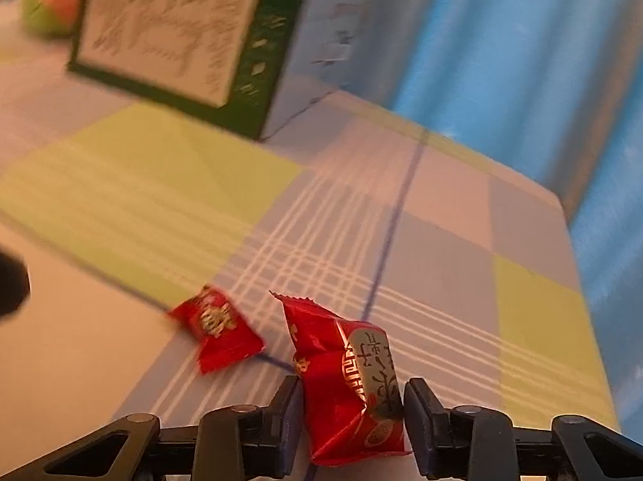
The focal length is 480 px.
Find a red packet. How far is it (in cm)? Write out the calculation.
Position in the image: (342, 358)
Opposite edges: (328, 310), (363, 458)
Span in pixels = √((363 − 328)² + (458 − 310)²) = 152 px
Real span ≈ 4.6 cm
Distance from the camera = focal length × real span ÷ span in pixels = 480 × 4.6 ÷ 152 = 14.5 cm
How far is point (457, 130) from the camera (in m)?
0.63
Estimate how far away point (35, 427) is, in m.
0.12
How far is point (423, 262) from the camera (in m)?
0.28
